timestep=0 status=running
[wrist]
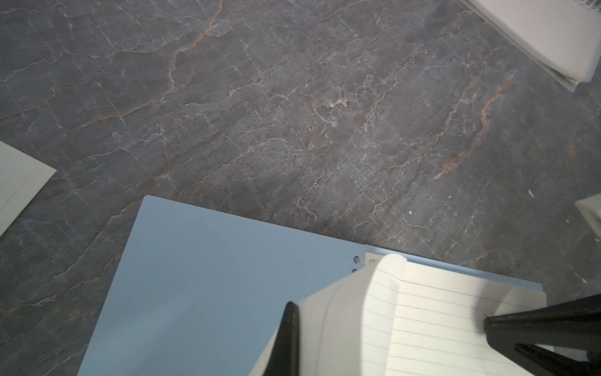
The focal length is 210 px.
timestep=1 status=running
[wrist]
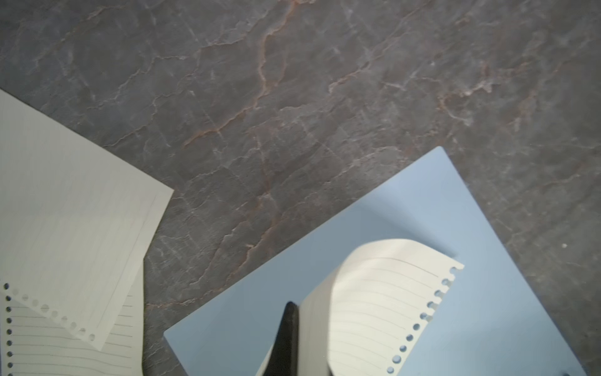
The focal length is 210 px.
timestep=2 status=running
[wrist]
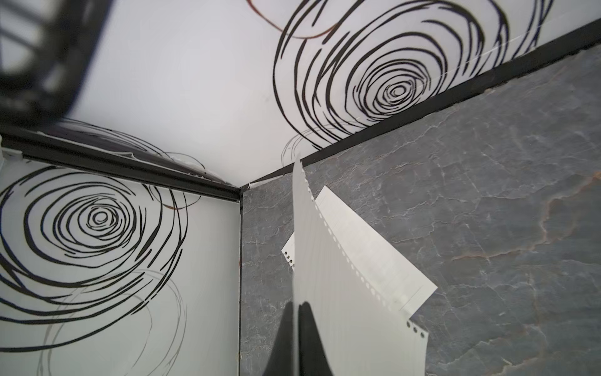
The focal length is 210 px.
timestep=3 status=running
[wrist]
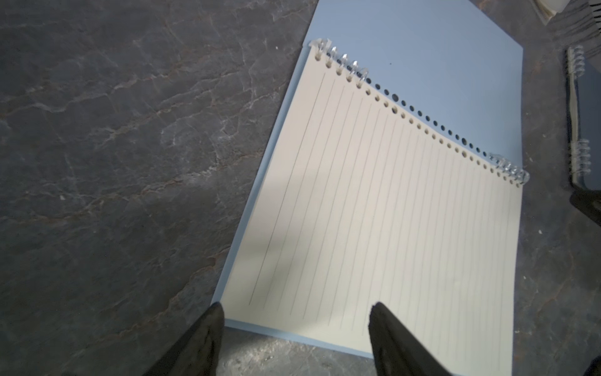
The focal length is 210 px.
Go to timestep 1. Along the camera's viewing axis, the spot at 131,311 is 17.7 cm out.
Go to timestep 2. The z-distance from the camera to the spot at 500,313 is 20.9 cm.
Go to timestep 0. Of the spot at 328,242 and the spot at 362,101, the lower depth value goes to the spot at 328,242.
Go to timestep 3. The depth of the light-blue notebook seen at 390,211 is 16.8 cm.
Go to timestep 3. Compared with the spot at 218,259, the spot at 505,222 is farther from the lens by 9.0 cm.
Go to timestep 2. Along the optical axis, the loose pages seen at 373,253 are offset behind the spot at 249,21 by 7.9 cm.
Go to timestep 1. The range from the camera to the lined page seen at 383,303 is 15.9 cm.
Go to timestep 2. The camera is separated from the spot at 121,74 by 26.5 cm.
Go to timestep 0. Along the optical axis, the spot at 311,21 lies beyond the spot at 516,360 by 6.8 cm.
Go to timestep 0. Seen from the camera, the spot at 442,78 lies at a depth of 23.8 cm.
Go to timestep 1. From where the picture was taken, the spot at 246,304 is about 17.0 cm away.
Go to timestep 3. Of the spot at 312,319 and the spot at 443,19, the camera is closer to the spot at 312,319.
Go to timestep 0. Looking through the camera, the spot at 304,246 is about 17.4 cm away.
